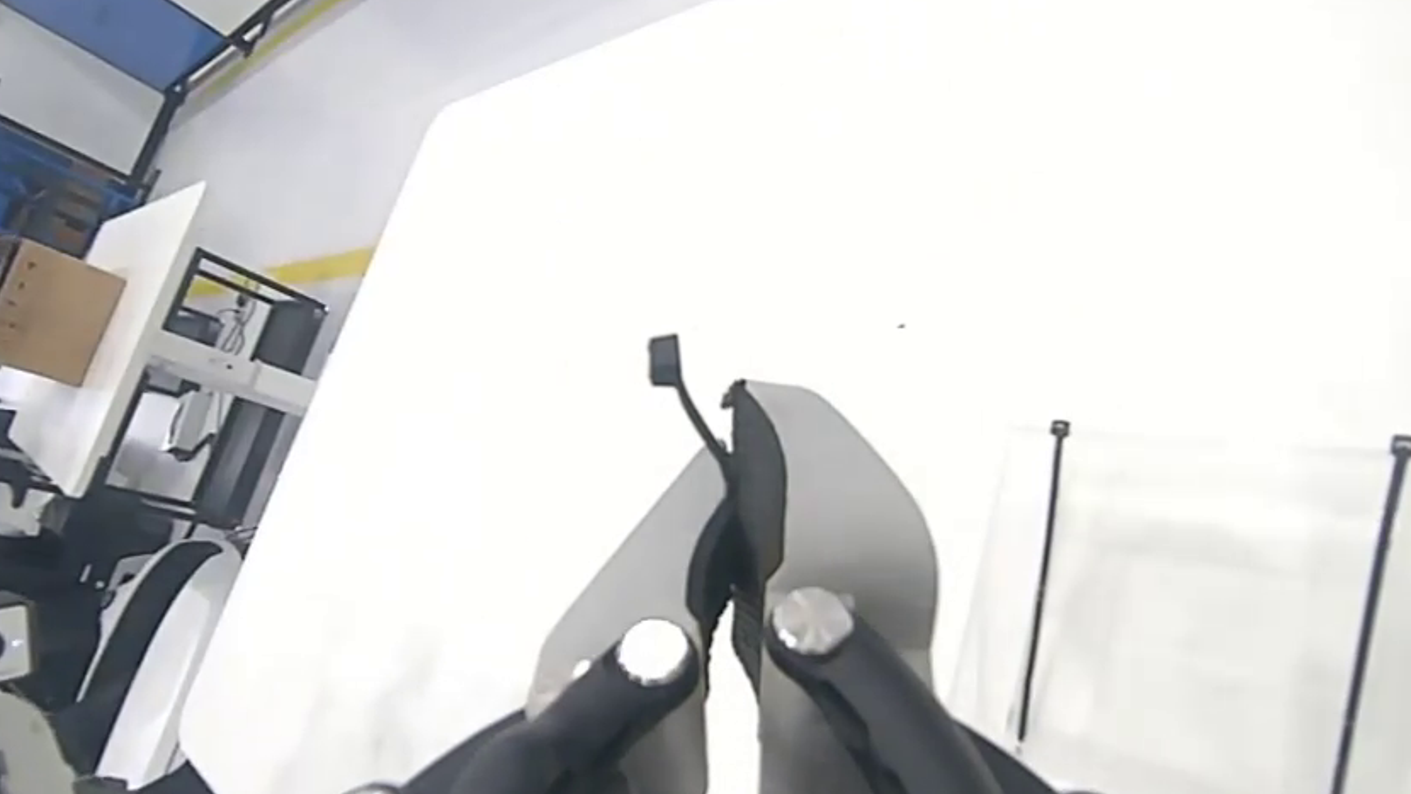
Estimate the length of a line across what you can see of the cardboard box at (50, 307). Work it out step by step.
Real size ≈ 22.0 cm
Edge pixels: (23, 370), (72, 258)
Apparent size = sqrt((72 - 23)^2 + (370 - 258)^2) = 122 px
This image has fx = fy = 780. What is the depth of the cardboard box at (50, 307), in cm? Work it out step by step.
Distance from the camera = focal length * real size / apparent size = 780 * 22.0 / 122 = 140.7 cm
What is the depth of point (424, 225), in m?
0.629
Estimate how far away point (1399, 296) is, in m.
0.215
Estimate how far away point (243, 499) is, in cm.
207.8
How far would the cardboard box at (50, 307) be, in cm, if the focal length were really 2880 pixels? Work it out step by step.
Distance from the camera = focal length * real size / apparent size = 2880 * 22.0 / 122 = 519.3 cm
